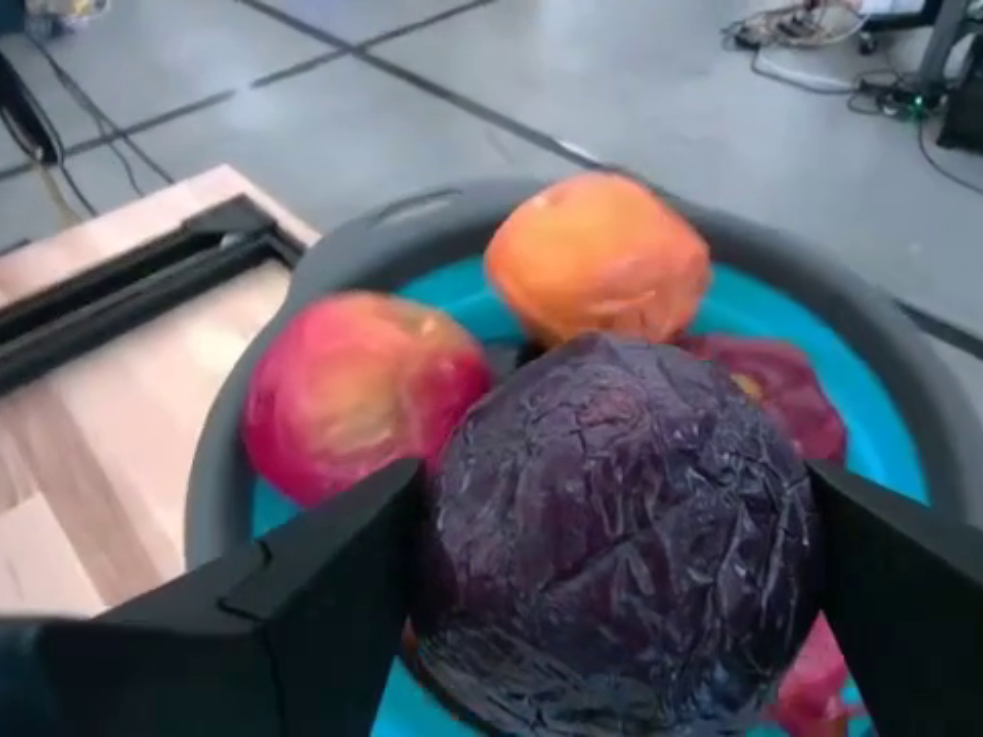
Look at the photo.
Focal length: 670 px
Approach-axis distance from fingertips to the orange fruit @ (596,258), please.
around 0.074 m
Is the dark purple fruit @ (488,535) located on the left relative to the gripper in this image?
yes
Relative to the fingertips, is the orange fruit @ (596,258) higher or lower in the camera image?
higher
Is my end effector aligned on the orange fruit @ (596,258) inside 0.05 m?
yes
